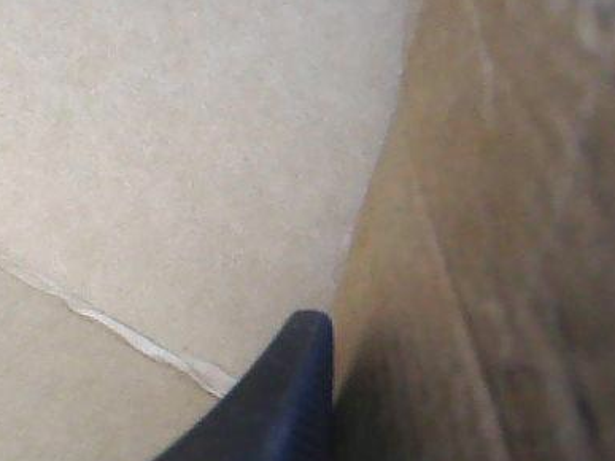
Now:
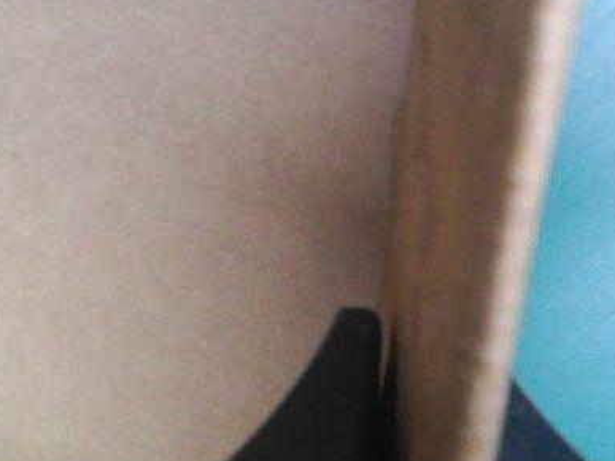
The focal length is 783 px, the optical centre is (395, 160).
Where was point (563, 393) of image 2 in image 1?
out of view
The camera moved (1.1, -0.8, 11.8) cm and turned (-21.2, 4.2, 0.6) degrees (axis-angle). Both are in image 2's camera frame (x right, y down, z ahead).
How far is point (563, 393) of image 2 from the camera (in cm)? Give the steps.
Same point in image 1: out of view, so can't triangulate
Depth by eye ≈ 18.6 cm
